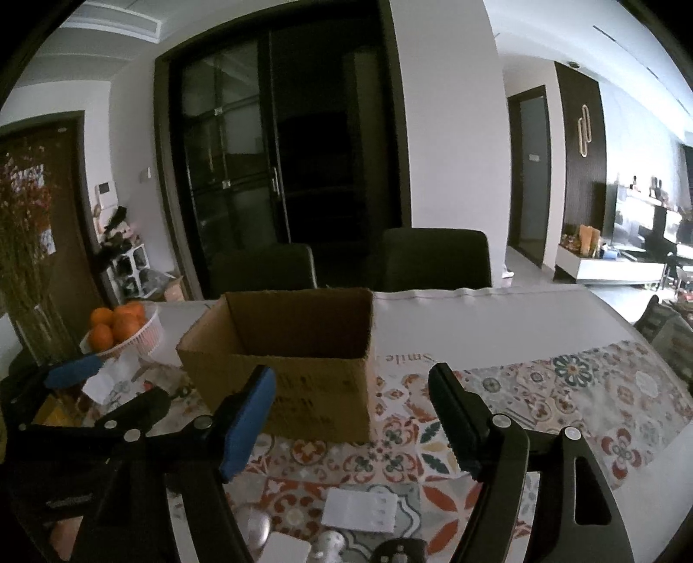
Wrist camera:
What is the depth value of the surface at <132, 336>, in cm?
About 43.3 cm.
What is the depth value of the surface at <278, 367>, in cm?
About 24.7 cm.
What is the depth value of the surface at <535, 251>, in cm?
About 263.3 cm.
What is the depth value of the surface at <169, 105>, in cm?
About 112.5 cm.
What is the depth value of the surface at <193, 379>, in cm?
About 28.2 cm.
